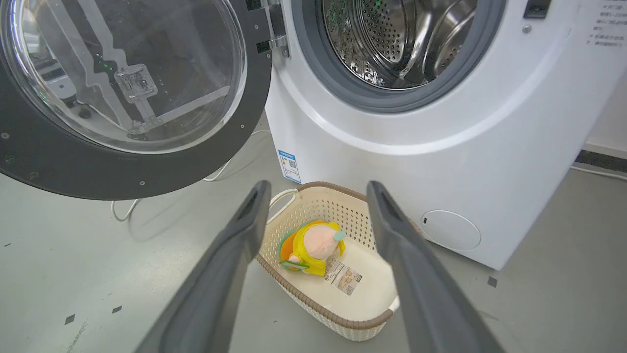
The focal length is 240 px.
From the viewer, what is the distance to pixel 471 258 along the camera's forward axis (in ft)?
1.637

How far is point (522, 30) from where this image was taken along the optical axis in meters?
0.271

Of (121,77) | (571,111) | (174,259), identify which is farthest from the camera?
(174,259)

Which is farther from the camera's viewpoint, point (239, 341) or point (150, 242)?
point (150, 242)

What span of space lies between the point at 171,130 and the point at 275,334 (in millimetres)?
437

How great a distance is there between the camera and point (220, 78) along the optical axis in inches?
17.72

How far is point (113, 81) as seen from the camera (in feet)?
1.157

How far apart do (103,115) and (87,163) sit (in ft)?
0.245

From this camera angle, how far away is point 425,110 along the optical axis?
0.399 metres

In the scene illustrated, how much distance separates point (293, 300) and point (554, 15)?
0.603m

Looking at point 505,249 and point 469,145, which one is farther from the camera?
point 505,249

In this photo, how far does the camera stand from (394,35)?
695mm

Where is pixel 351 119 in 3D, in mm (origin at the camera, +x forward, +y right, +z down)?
(508, 82, -113)

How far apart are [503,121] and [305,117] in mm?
374

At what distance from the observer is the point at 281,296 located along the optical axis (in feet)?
1.728

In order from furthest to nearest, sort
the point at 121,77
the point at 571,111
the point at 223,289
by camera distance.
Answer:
the point at 121,77
the point at 571,111
the point at 223,289

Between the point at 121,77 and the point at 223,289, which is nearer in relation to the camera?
the point at 223,289

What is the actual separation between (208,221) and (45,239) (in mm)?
602

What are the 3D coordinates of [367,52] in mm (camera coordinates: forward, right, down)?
(722, 166, -363)

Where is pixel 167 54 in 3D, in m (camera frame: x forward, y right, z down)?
(0.384, -0.233, -0.193)

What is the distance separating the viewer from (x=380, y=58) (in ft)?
2.462

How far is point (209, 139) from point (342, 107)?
27.6 cm

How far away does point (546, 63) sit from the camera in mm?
268
